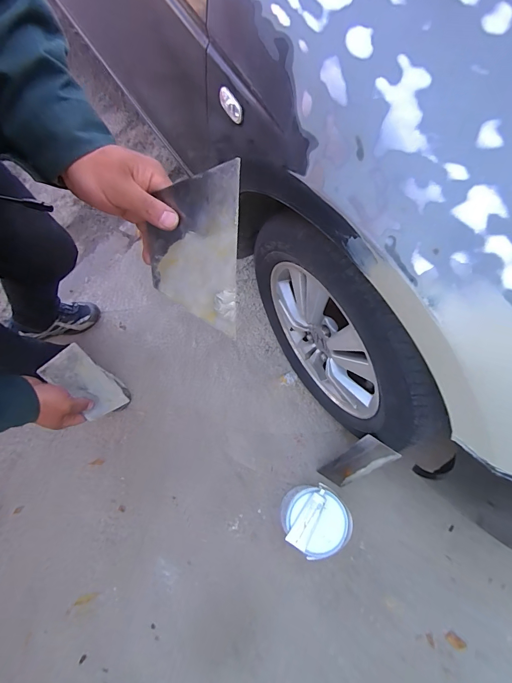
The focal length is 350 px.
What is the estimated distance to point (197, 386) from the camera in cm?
116.1

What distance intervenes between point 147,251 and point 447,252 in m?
0.35

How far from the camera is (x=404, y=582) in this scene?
3.265 ft

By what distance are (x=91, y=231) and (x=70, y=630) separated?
1.27 meters

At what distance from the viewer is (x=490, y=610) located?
0.98 metres

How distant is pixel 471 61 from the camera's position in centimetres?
37.7

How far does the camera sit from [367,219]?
0.46 m

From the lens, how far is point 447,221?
410mm

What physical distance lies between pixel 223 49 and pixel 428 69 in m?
0.34

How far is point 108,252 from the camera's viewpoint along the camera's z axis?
1341 mm

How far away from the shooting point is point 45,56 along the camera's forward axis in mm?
305

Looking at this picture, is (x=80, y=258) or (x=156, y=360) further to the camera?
(x=80, y=258)

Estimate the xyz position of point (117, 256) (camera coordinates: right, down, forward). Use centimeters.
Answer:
(-52.4, -32.2, 134.1)

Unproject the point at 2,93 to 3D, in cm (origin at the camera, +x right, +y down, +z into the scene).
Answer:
(-21.8, -21.3, 30.5)

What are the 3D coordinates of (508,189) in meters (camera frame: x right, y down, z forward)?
(0.269, -0.162, 0.378)

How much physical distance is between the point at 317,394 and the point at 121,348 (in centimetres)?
66.2

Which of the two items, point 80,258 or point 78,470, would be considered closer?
point 78,470

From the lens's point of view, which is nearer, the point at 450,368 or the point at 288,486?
the point at 450,368

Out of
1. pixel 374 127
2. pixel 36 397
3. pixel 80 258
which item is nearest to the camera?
pixel 374 127

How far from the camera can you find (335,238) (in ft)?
1.72

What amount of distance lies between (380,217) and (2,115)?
410 mm

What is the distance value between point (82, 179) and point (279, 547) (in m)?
1.03

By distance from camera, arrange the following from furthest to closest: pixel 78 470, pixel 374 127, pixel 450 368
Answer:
pixel 78 470, pixel 450 368, pixel 374 127
